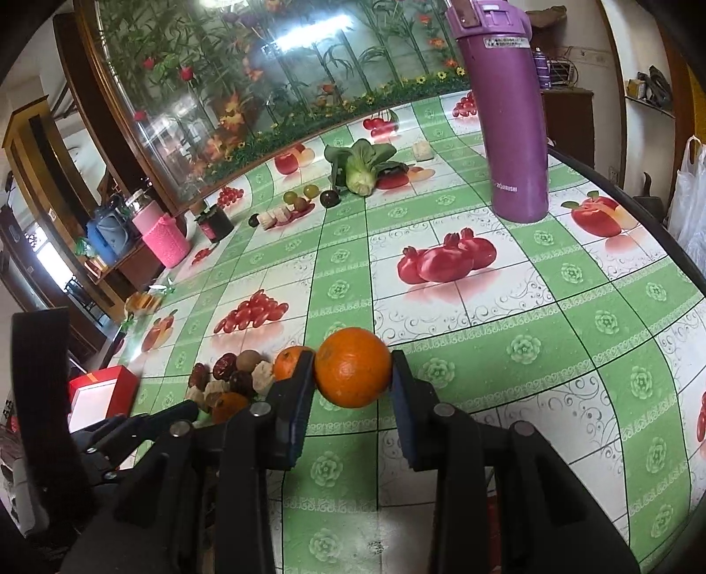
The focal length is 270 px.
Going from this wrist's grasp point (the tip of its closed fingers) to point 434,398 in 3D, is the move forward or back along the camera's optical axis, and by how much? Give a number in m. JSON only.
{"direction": "back", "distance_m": 0.043}

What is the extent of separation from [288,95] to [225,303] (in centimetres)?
118.0

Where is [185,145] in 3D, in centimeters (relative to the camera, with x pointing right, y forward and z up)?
(-87.7, 109.4, 77.5)

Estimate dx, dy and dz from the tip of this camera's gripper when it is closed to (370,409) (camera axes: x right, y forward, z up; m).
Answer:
(0.011, 0.023, -0.035)

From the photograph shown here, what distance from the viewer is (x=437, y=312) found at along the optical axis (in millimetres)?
186

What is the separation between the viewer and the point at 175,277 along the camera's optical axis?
0.452m

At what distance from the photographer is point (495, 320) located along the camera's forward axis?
163 millimetres

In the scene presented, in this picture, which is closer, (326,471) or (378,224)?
(326,471)

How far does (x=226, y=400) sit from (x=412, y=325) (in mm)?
142

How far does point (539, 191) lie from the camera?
0.188 metres

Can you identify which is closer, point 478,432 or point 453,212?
point 478,432

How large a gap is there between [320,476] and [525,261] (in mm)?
211

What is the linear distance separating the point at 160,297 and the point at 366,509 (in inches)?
18.45

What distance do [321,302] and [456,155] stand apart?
0.324 metres

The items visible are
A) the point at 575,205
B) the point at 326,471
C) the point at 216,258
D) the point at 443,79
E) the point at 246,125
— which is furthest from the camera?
the point at 246,125

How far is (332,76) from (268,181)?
862 mm

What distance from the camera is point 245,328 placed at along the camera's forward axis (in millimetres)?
251

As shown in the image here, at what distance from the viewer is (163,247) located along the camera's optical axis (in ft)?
1.533

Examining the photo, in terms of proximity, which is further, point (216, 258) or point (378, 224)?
point (216, 258)

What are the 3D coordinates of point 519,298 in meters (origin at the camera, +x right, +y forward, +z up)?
(0.119, 0.164, -0.005)

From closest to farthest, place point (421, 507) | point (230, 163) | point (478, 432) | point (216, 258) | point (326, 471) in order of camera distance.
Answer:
point (478, 432)
point (421, 507)
point (326, 471)
point (216, 258)
point (230, 163)

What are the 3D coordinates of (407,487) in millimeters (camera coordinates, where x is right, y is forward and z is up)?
(29, 111, -100)

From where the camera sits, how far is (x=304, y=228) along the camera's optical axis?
1.190ft

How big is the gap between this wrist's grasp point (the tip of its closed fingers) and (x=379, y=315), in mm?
80

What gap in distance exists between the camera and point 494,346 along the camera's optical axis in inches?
5.90

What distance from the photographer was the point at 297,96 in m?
1.017

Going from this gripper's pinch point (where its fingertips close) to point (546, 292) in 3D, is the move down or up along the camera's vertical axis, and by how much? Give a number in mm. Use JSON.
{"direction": "up", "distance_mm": 36}
